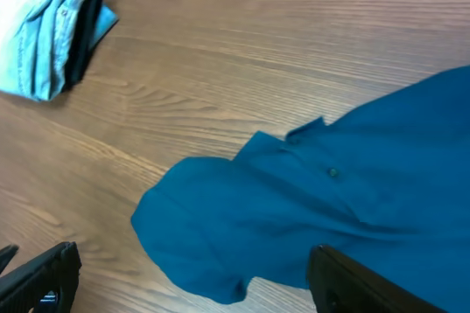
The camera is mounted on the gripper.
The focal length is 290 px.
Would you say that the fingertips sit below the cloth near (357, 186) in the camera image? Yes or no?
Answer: Yes.
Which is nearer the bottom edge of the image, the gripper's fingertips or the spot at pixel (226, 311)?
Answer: The spot at pixel (226, 311) is nearer the bottom of the image than the gripper's fingertips.
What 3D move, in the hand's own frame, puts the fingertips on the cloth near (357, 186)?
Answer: Measured from the fingertips in the end effector's frame, the cloth near (357, 186) lies 0.178 m to the right, 0.089 m down and 0.195 m forward.
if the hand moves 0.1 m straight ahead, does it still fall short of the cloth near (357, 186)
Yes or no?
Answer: Yes.
